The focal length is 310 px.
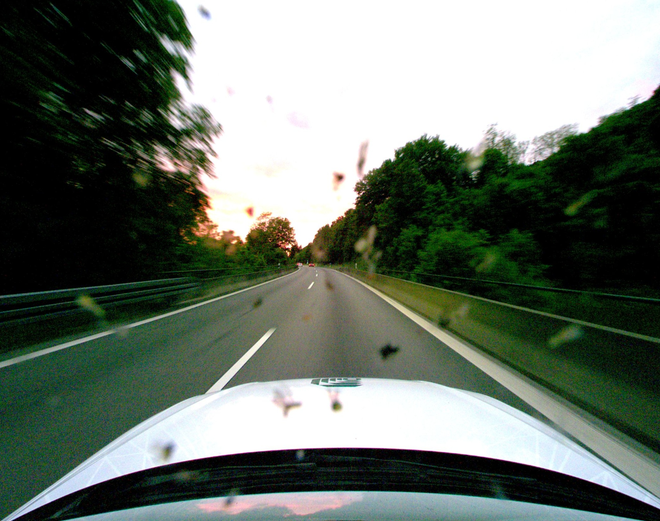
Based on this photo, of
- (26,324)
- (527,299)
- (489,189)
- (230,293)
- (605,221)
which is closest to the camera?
(26,324)

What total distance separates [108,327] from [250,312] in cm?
364

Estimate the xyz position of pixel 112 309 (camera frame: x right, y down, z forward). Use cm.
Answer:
(-651, 147, 921)

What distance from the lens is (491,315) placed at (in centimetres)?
550

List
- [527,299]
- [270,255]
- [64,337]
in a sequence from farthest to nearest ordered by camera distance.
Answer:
[270,255] → [527,299] → [64,337]

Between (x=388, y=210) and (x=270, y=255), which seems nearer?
(x=388, y=210)

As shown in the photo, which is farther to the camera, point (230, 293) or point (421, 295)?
point (230, 293)

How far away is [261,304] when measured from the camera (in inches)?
453

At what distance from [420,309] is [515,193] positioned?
3906 cm

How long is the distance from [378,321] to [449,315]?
68.8 inches

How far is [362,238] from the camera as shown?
66486 mm

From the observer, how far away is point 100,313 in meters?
8.77

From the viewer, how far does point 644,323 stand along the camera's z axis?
24.7 metres

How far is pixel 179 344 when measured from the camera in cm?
597

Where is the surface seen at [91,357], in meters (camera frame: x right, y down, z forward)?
(-4.01, 1.61, 5.19)

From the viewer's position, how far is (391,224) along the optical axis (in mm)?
46318

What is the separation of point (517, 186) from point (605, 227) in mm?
10662

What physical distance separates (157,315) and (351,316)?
5.97 meters

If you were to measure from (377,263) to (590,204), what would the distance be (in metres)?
30.2

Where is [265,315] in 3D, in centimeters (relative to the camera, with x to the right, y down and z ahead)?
(-190, 162, 915)

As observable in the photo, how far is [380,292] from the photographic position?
1537 centimetres

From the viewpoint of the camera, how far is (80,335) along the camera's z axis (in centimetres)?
689

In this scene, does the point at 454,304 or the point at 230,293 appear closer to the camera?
the point at 454,304
